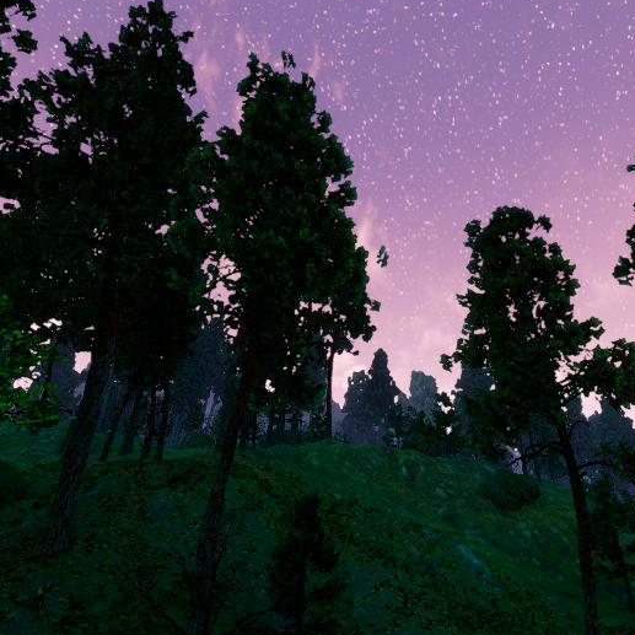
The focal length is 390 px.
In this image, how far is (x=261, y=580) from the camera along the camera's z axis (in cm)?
2094

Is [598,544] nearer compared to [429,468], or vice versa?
[598,544]

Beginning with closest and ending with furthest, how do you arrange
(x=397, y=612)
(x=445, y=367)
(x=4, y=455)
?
(x=445, y=367) → (x=397, y=612) → (x=4, y=455)

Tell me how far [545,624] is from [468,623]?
292 inches

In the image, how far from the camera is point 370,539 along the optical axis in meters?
29.9

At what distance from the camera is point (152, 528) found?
71.6ft

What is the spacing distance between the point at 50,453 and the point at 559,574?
5162 cm

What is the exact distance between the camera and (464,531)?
37.5m

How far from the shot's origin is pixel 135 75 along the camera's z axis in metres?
21.0

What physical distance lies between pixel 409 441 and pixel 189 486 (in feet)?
111

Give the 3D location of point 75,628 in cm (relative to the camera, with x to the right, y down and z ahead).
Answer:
(-861, 1106, 1511)

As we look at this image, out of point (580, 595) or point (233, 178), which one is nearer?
point (233, 178)

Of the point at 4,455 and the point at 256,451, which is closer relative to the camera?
the point at 256,451

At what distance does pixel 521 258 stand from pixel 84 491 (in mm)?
28200

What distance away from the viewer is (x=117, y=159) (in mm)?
19260

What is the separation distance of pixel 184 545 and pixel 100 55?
31.9 meters

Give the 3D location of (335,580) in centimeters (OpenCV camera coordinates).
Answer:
(76, 1000, 1559)

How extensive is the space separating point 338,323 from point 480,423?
41.9m

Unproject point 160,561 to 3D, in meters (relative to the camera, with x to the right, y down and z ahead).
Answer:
(-7.35, 11.46, 19.57)

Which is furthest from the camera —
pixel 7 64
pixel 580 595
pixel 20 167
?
pixel 580 595

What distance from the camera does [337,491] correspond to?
120 feet

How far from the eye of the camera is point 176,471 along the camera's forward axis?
1141 inches

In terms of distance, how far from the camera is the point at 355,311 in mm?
56519
